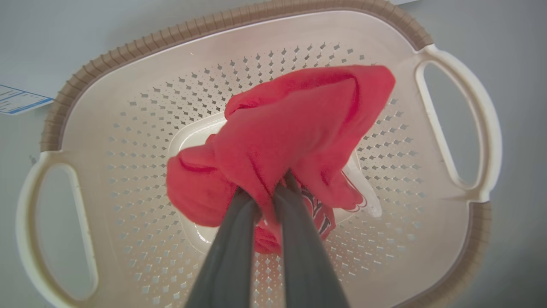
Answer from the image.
1. Let me know whether the surface at (87, 115) is farther from the camera than 81 mm. Reply YES or NO.
YES
2. Under 300 mm from the camera, the surface at (83, 184)? Reply YES or NO.
YES
3. Which object, the surface at (469, 184) or the surface at (37, 114), has more distance to the camera?
That's the surface at (37, 114).
